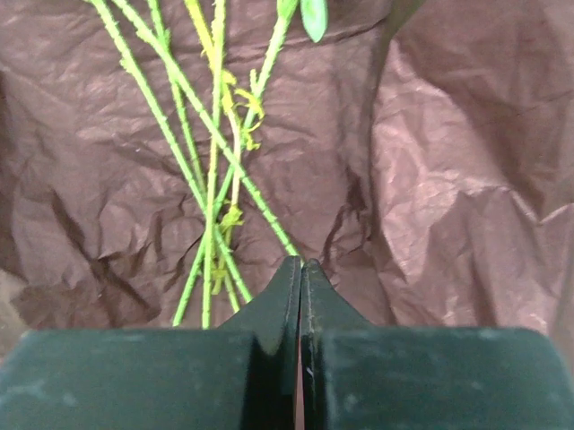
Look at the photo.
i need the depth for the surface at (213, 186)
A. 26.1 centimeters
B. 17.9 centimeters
A.
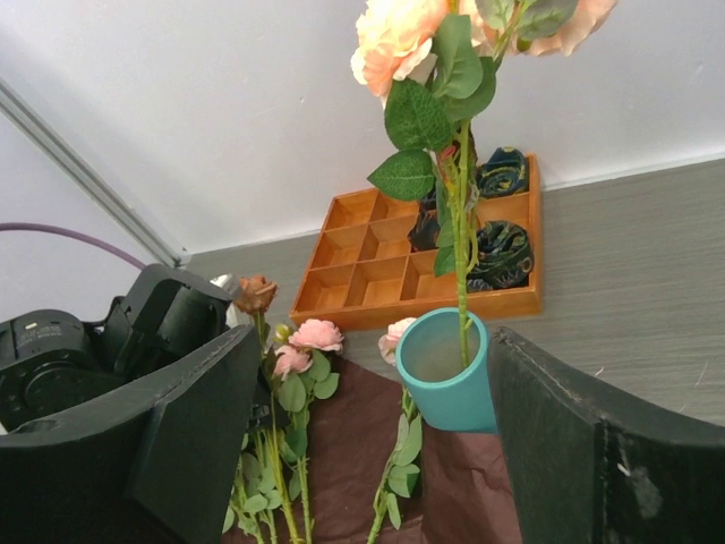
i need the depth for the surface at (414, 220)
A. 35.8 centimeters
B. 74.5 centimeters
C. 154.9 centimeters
B.
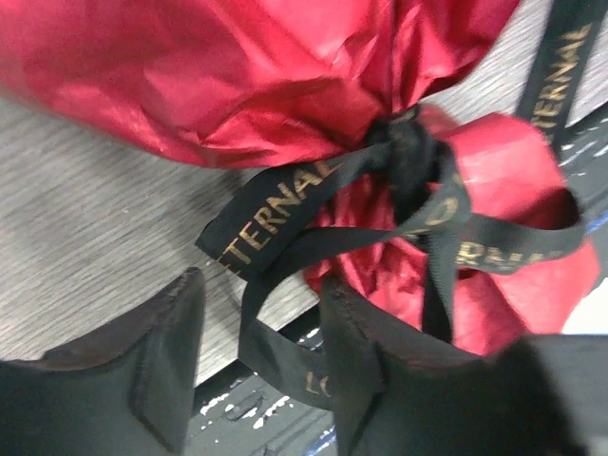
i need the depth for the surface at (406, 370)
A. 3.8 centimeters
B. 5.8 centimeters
B.
